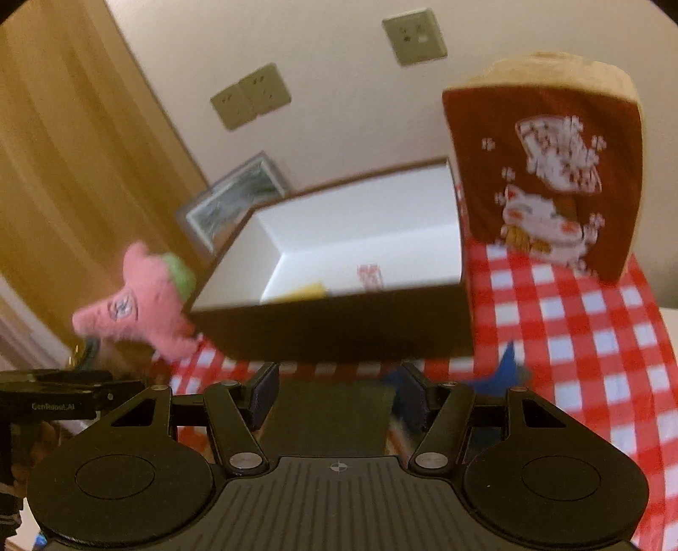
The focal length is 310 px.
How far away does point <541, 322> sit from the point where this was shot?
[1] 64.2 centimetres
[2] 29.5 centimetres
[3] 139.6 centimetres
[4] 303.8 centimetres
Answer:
2
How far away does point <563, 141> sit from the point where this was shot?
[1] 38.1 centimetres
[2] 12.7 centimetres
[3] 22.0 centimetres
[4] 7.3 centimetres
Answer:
3
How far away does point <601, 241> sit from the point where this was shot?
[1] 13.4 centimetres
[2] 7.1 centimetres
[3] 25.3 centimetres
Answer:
3
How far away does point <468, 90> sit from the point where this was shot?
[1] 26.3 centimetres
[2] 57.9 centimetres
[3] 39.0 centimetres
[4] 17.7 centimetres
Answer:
1
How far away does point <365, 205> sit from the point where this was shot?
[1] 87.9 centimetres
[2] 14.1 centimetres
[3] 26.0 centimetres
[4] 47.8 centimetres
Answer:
4
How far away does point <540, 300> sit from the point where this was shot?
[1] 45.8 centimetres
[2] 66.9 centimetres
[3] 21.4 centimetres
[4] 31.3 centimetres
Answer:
4
